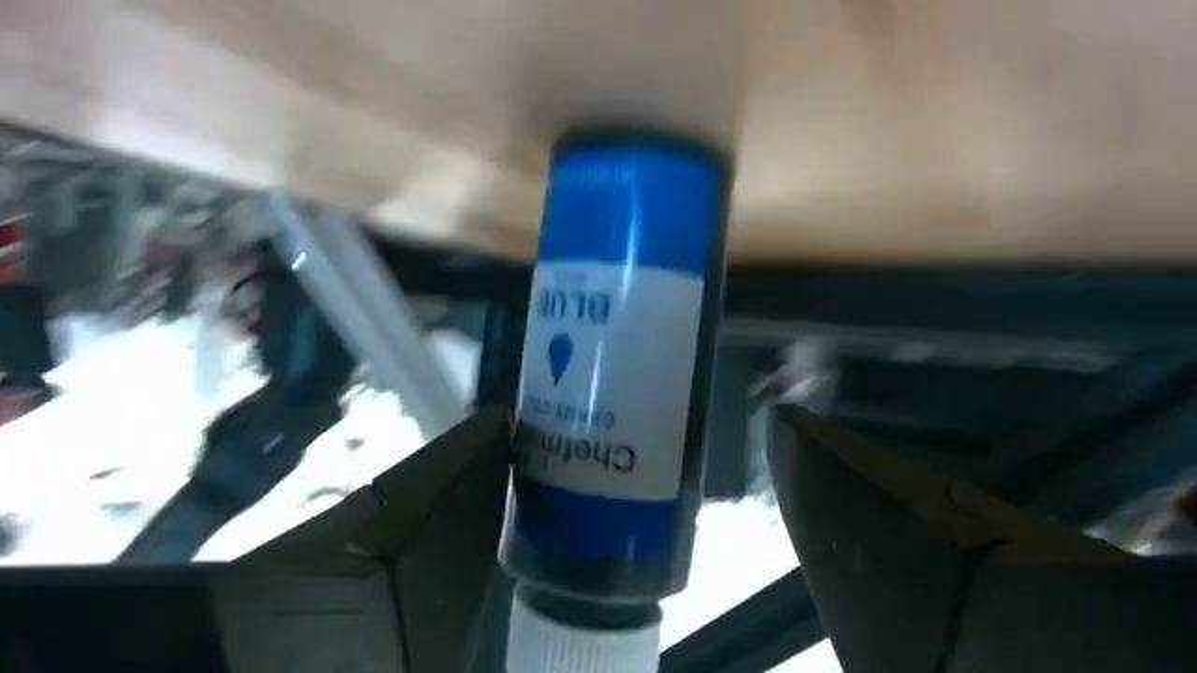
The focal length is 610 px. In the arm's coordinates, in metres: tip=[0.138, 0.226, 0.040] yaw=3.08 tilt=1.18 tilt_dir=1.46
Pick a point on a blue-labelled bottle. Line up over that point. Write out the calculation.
Blue-labelled bottle: pixel (625, 301)
Spot straight below the gripper: (690, 157)
Error right in the picture ~ -0.010 m
Error up in the picture ~ 0.011 m, after correcting for the viewing angle (in raw pixels, the point is below the landing spot)
Picture right, in the arm's axes = (cos(yaw), sin(yaw)) = (cos(3.08), sin(3.08)) = (-0.998, 0.062)
Picture up, in the arm's axes = (-sin(yaw), cos(yaw)) = (-0.062, -0.998)
Move = error right * picture right + error up * picture up = -0.010 * (-0.998, 0.062) + 0.011 * (-0.062, -0.998) = (0.009, -0.012) m
New position = tip + move = (0.138, 0.226) + (0.009, -0.012) = (0.147, 0.214) m
Distance to move = sqrt(0.009**2 + (-0.012)**2) = 0.015 m
Lined up before moving (within 0.02 m)? 0.015 < 0.02, so yes
